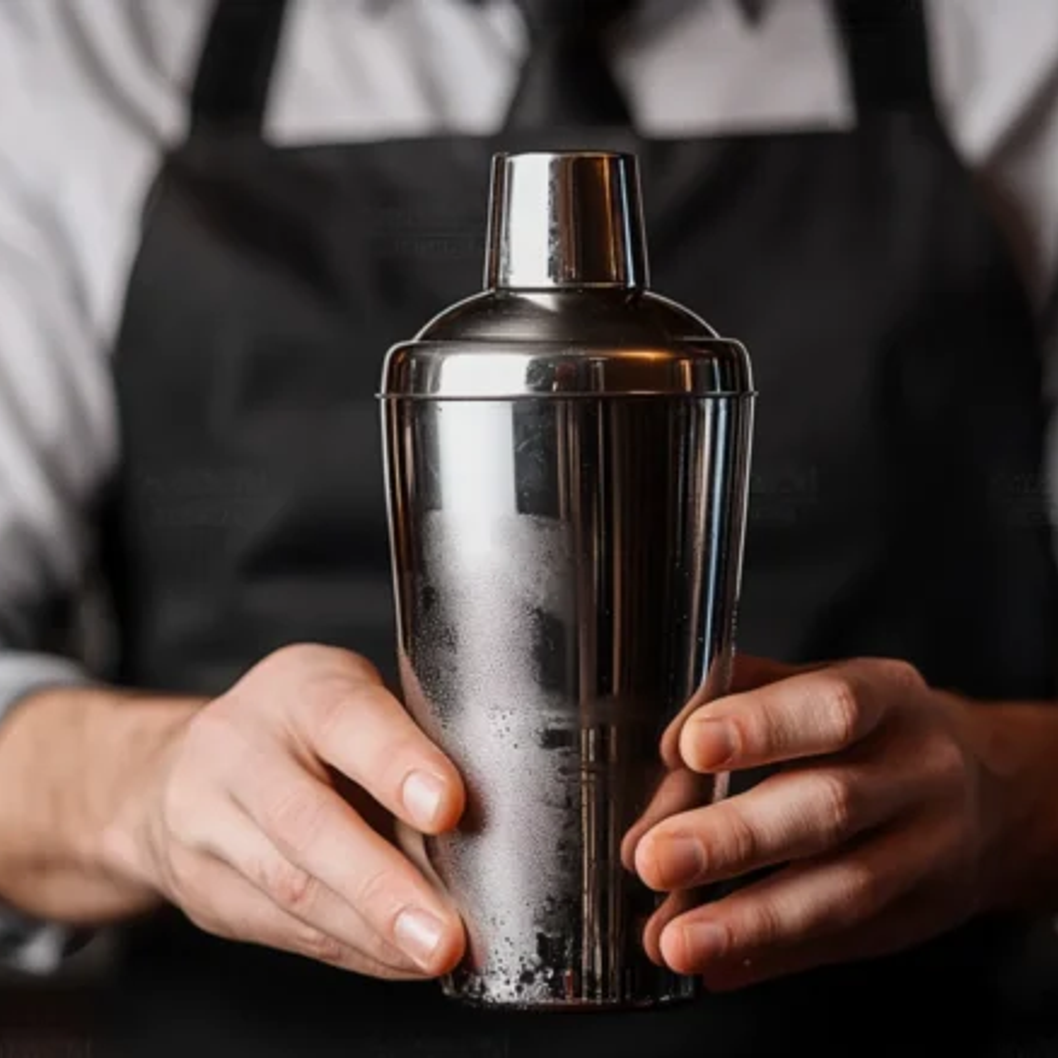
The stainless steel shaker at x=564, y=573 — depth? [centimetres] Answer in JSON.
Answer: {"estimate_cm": 92.2}
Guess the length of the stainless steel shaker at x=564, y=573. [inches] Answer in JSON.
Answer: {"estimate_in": 8.5}
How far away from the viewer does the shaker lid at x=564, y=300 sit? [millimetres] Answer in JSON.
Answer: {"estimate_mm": 921}
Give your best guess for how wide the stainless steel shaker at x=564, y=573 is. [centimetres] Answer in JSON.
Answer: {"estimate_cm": 8.6}
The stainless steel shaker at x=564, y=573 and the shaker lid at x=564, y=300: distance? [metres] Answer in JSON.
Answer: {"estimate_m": 0.068}
